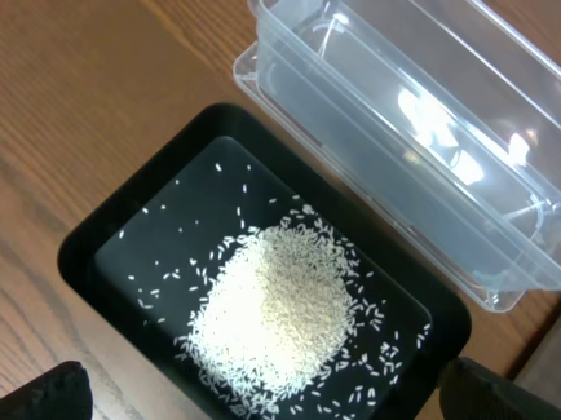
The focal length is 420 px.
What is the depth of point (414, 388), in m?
0.33
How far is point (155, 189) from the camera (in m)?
0.35
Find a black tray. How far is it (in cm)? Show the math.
Pixel: (224, 140)
Endpoints: (184, 393), (354, 207)
Apparent size = sqrt((354 - 184)**2 + (393 - 207)**2) = 252 px
Real size ~ 20.2 cm
Distance from the camera = focal length * real size / apparent size = 420 * 20.2 / 252 = 33.7 cm
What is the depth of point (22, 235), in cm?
33.2
